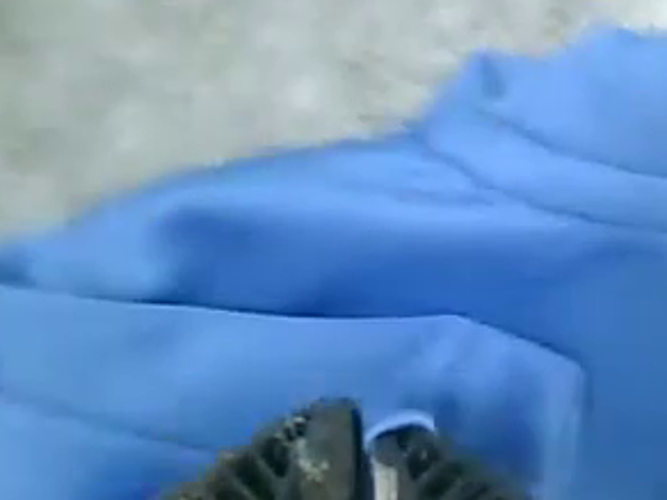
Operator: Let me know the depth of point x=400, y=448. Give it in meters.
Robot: 0.124 meters
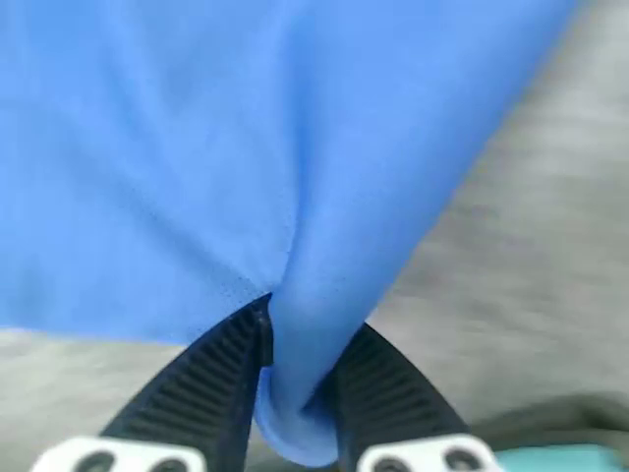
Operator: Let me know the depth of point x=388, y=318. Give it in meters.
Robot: 0.165 meters
